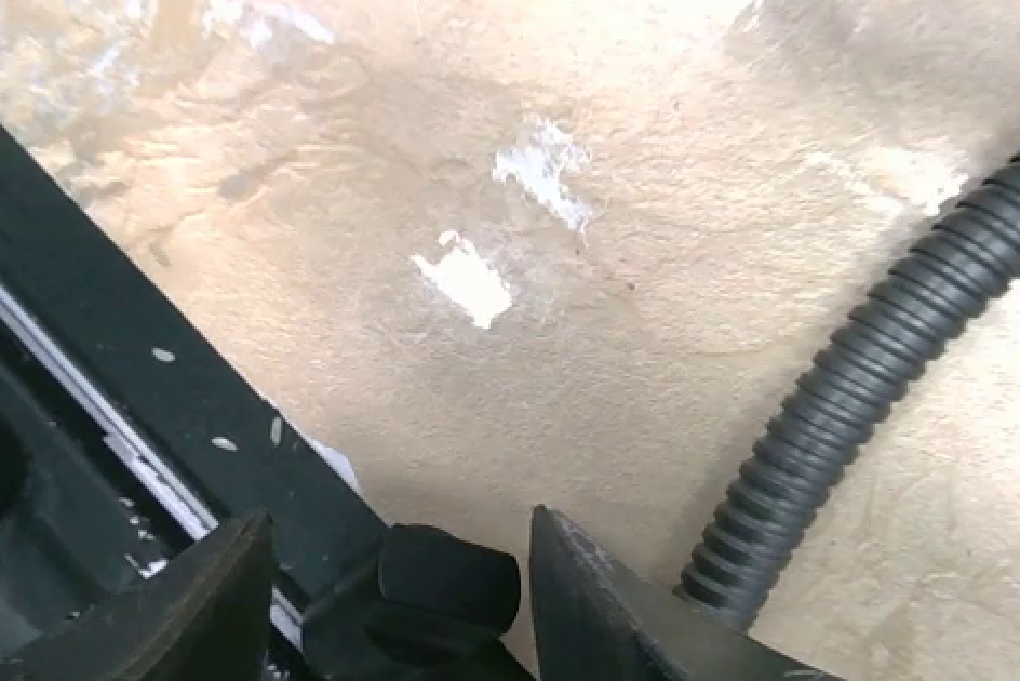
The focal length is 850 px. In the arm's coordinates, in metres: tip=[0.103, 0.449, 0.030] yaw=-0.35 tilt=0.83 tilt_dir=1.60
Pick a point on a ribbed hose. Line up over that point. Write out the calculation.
Ribbed hose: at (865, 403)
Going straight down, the gripper lands at: (406, 523)
Offset right in the image ≈ 0.072 m
Offset up in the image ≈ 0.023 m
Image right, in the arm's axes = (cos(yaw), sin(yaw)) = (cos(-0.35), sin(-0.35)) = (0.939, -0.343)
Image up, in the arm's axes = (-sin(yaw), cos(yaw)) = (0.343, 0.939)
Move = offset right * image right + offset up * image up = 0.072 * (0.939, -0.343) + 0.023 * (0.343, 0.939) = (0.075, -0.003) m
Goal = tip + move = (0.103, 0.449) + (0.075, -0.003) = (0.178, 0.446) m
Distance to move = sqrt(0.075^2 + (-0.003)^2) = 0.075 m
Lined up before moving (within 0.02 m)? 0.075 >= 0.02, so no
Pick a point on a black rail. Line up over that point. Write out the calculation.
Black rail: at (24, 327)
Going straight down, the gripper lands at: (406, 523)
Offset right in the image ≈ -0.104 m
Offset up in the image ≈ 0.034 m
Image right, in the arm's axes = (cos(yaw), sin(yaw)) = (cos(-0.35), sin(-0.35)) = (0.939, -0.343)
Image up, in the arm's axes = (-sin(yaw), cos(yaw)) = (0.343, 0.939)
Move = offset right * image right + offset up * image up = -0.104 * (0.939, -0.343) + 0.034 * (0.343, 0.939) = (-0.086, 0.068) m
Goal = tip + move = (0.103, 0.449) + (-0.086, 0.068) = (0.017, 0.517) m
Distance to move = sqrt((-0.086)^2 + 0.068^2) = 0.110 m
Lined up before moving (within 0.02 m)? 0.110 >= 0.02, so no
